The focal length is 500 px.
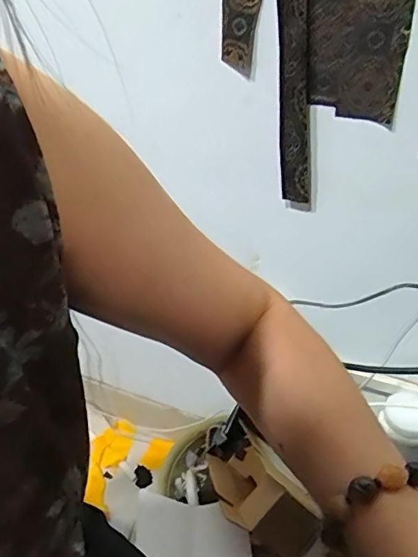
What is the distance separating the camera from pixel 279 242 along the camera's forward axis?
2.310 ft

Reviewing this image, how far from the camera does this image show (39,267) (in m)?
0.221

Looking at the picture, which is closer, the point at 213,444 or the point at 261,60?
the point at 261,60

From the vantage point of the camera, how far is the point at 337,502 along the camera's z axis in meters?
0.275

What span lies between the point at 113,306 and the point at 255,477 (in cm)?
64.1

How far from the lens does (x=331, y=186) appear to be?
2.033 feet

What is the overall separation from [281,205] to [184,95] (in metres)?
0.200

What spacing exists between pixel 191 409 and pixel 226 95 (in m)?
0.649

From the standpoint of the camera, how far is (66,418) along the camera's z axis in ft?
0.846

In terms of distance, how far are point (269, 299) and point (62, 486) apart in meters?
0.182

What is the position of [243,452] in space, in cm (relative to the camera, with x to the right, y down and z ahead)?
(6.2, 31.0, 88.2)

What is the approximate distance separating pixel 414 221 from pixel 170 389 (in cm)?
63.4

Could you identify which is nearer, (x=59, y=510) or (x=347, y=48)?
(x=59, y=510)

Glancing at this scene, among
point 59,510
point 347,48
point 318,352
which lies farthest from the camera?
point 347,48

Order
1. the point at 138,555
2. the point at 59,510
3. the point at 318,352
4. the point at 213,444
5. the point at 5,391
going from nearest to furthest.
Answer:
the point at 5,391 → the point at 59,510 → the point at 318,352 → the point at 138,555 → the point at 213,444

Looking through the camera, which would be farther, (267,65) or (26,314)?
(267,65)

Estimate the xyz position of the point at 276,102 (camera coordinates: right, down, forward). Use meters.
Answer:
(0.080, -0.209, 0.592)

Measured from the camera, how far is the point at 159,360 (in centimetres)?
103.3

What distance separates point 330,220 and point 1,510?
522 mm

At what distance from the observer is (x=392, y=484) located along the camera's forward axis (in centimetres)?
26.8

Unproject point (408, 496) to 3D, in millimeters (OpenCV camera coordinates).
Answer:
(108, 118, 268)

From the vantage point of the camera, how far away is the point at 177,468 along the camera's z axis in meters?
0.871

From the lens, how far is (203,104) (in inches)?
26.19
